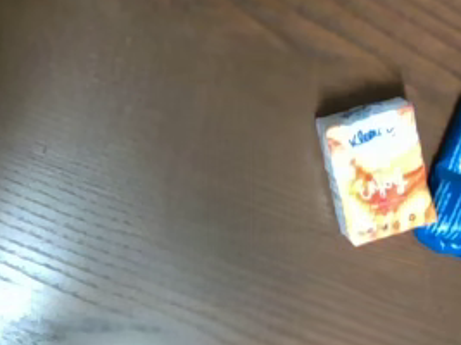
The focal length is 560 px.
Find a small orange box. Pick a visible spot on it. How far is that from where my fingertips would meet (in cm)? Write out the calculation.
Where the fingertips would meet: pixel (195, 318), depth ≈ 9.5 cm
Small orange box: pixel (366, 135), depth ≈ 31.1 cm
Ahead = object depth - fingertip depth = 31.1 - 9.5 = 21.6 cm
Right of the fingertips ≈ 9.3 cm
Down from the fingertips ≈ -2.5 cm
Total distance = √(ahead² + right² + down²) = √(21.6² + 9.3² + (-2.5)²) = 23.6 cm
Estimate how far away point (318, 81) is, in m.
0.335
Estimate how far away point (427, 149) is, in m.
0.349
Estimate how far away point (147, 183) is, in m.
0.328
